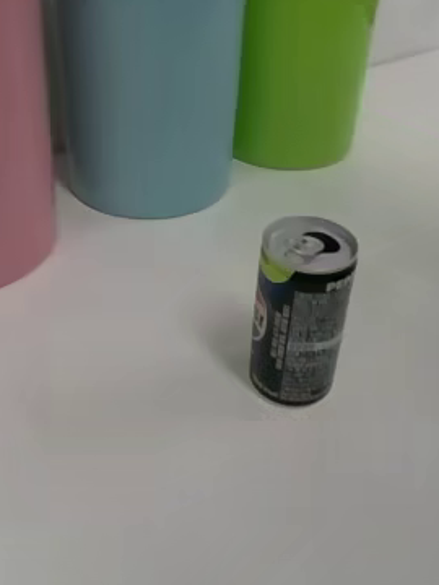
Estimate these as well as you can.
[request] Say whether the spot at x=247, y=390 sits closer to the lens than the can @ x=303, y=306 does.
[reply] No
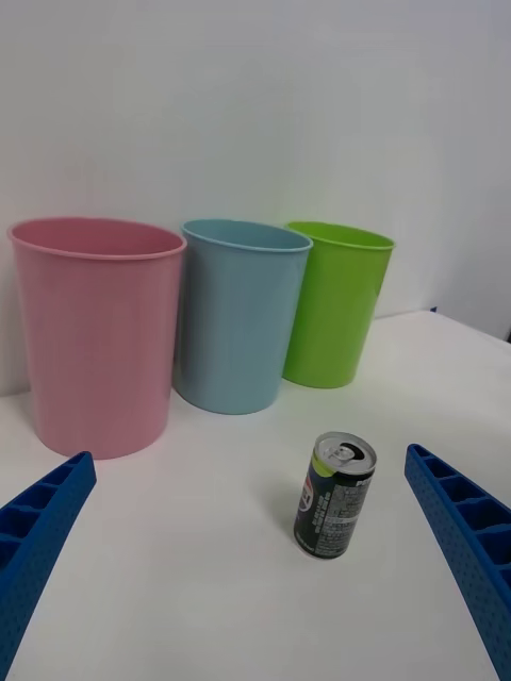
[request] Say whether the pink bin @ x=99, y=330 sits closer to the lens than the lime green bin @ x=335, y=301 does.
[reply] Yes
